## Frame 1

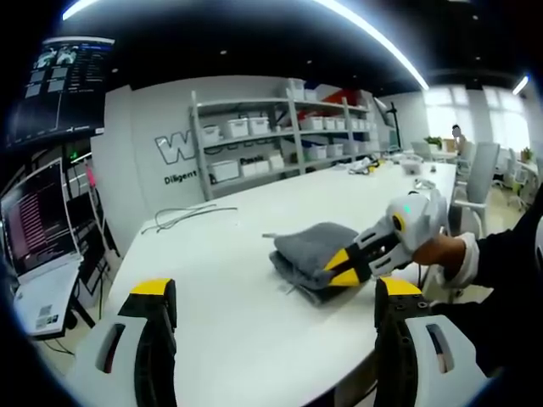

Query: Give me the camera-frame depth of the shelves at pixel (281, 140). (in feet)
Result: approximately 12.5 feet
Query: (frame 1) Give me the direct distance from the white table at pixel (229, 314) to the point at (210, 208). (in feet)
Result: approximately 2.7 feet
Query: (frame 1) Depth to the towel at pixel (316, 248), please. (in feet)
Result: approximately 1.1 feet
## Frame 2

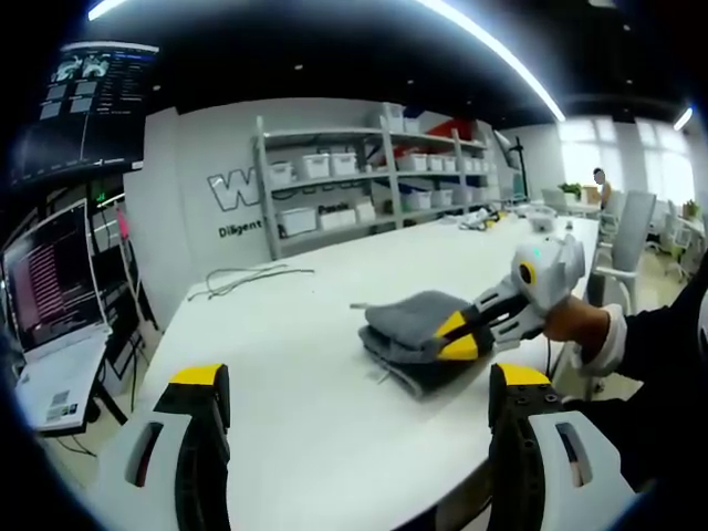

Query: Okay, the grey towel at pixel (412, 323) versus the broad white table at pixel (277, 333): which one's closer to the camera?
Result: the grey towel
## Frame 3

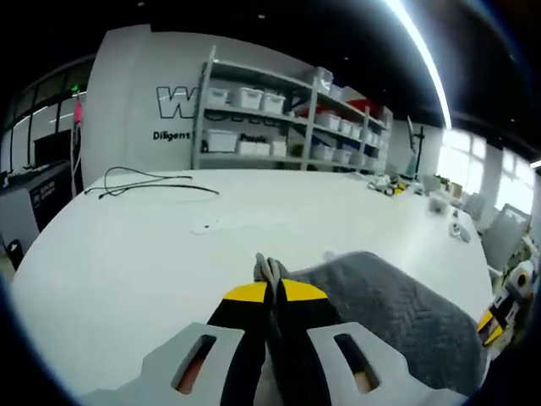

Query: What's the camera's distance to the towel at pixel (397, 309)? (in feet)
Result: approximately 0.6 feet
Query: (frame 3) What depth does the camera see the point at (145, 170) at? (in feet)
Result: approximately 7.2 feet
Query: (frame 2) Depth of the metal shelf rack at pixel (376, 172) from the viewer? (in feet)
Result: approximately 9.7 feet
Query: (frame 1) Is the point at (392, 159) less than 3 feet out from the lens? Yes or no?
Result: no
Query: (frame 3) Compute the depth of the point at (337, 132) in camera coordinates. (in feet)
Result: approximately 10.0 feet
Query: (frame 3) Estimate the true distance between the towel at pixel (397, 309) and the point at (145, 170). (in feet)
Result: approximately 9.9 feet
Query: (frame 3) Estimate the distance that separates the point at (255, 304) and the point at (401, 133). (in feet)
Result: approximately 21.3 feet
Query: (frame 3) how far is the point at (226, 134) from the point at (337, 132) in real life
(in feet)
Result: approximately 6.6 feet
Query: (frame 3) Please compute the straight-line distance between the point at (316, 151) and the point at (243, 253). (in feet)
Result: approximately 11.2 feet
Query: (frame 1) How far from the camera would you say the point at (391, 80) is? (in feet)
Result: approximately 12.1 feet
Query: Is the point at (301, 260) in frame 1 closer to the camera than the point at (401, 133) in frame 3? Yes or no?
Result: yes
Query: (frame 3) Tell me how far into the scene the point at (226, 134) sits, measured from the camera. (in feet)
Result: approximately 7.6 feet
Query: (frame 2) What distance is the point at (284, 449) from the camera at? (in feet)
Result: approximately 0.6 feet
